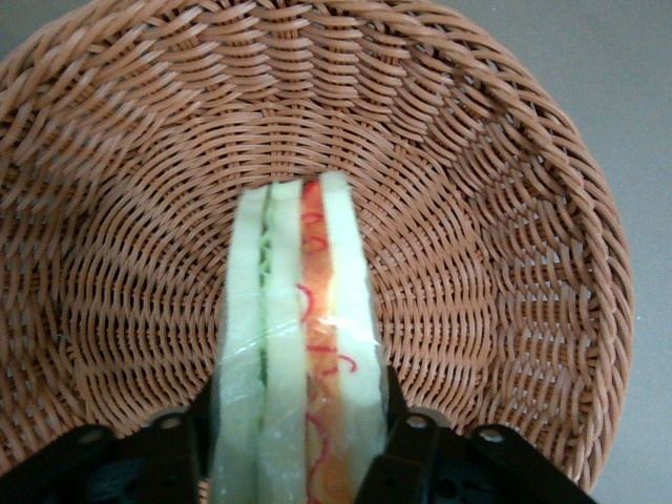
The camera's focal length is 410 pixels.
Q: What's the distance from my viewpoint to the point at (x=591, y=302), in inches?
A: 6.6 in
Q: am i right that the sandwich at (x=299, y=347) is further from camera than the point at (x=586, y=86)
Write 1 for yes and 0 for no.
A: 0
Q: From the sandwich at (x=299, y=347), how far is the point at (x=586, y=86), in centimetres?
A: 20.8 cm
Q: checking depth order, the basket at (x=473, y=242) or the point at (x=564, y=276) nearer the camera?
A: the point at (x=564, y=276)
